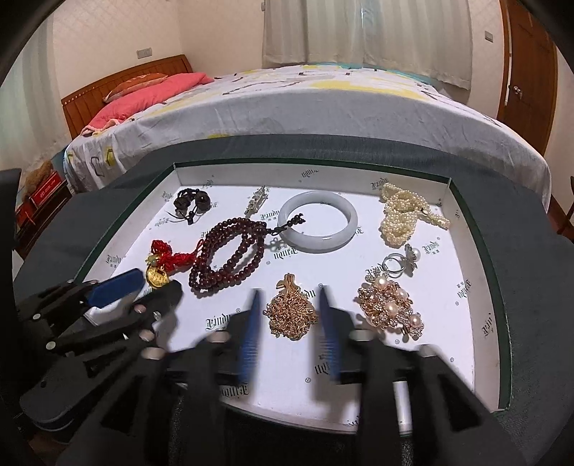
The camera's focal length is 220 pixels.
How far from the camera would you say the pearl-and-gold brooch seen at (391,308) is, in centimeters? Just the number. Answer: 11.8
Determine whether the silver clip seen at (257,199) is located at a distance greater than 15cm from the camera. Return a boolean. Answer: true
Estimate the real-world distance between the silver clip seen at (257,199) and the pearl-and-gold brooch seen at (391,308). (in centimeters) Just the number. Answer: 15.8
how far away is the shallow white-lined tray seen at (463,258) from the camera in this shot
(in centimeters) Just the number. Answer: 14.1
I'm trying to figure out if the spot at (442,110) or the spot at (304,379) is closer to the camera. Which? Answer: spot at (304,379)
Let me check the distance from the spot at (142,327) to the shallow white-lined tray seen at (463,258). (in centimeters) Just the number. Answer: 22.9
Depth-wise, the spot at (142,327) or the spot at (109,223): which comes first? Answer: spot at (142,327)
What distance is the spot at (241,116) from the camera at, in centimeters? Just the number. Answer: 41.4
